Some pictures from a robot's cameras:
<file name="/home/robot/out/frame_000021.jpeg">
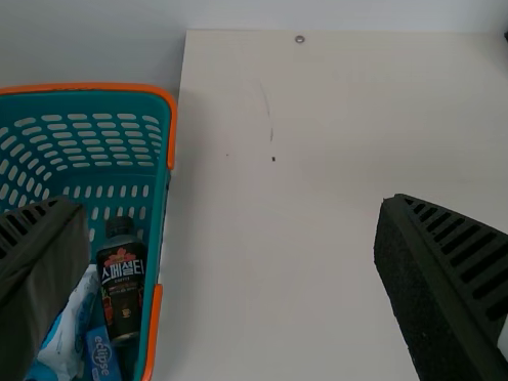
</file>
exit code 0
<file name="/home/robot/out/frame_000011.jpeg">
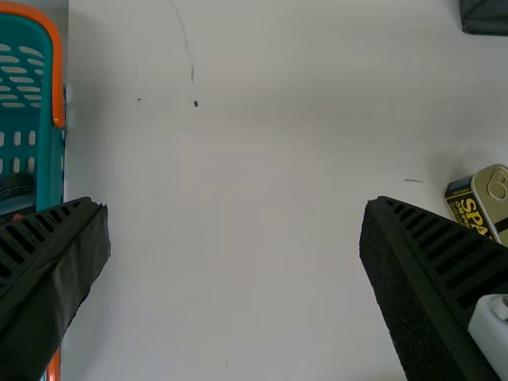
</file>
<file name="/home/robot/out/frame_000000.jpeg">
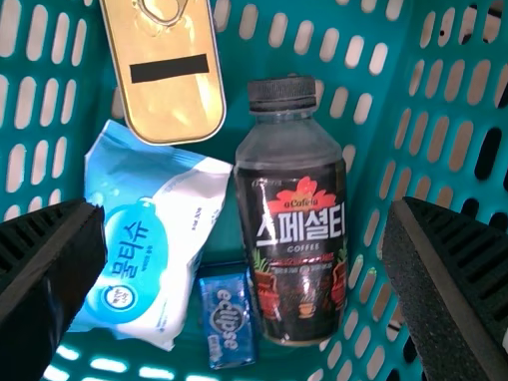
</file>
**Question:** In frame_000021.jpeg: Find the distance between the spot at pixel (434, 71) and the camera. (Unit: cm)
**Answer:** 55.7

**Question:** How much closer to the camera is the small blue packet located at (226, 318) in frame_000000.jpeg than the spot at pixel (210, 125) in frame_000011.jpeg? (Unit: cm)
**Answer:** 8.5

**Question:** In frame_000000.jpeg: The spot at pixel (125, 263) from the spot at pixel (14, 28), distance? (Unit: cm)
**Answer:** 13.6

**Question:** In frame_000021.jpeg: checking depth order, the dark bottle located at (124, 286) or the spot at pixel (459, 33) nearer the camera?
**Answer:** dark bottle located at (124, 286)

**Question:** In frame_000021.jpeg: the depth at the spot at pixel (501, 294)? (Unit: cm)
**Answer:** 7.5

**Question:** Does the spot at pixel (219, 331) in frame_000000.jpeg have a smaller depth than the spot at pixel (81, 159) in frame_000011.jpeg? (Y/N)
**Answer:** Y

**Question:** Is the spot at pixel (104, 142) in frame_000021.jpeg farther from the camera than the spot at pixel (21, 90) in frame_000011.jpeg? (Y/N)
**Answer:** Y

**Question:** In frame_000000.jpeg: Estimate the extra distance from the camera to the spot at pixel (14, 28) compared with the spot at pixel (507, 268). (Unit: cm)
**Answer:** 9.1

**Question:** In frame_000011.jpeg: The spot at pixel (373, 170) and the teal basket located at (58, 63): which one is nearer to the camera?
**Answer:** teal basket located at (58, 63)

